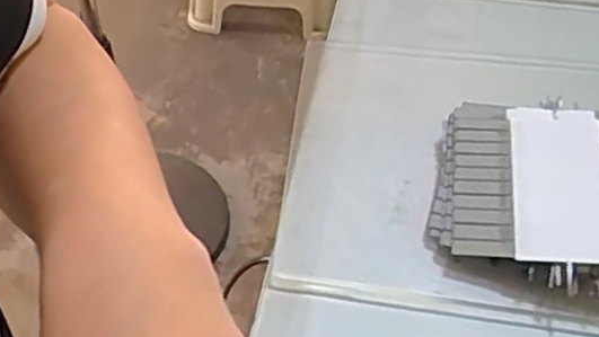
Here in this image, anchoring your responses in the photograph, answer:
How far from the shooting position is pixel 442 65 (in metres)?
0.41

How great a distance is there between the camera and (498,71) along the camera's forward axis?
404mm

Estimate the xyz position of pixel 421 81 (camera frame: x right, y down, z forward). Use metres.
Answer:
(0.063, -0.047, 0.399)

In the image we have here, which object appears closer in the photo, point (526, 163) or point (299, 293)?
point (299, 293)

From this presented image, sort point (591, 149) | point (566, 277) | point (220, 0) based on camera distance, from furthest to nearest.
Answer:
1. point (220, 0)
2. point (591, 149)
3. point (566, 277)

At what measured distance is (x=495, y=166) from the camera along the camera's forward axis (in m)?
0.32

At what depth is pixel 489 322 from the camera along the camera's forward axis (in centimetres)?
28.6

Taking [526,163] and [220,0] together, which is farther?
[220,0]

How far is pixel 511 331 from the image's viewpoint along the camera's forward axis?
28.5 centimetres

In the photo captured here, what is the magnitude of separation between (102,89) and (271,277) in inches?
4.12

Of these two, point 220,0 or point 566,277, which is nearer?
point 566,277

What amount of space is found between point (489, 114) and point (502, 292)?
9.0 centimetres

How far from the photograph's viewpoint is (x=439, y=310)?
0.29m

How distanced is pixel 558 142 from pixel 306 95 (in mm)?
116

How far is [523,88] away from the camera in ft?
1.35

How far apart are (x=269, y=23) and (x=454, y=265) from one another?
1523 mm

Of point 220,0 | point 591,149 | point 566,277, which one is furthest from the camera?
point 220,0

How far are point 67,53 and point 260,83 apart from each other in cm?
135.0

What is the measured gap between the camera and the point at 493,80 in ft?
1.33

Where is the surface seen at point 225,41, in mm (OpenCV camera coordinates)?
(-183, -313, 1755)

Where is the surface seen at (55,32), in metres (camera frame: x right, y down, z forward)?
(-0.112, -0.063, 0.319)

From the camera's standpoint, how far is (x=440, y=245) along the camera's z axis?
303 millimetres

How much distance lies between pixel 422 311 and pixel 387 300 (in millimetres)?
13
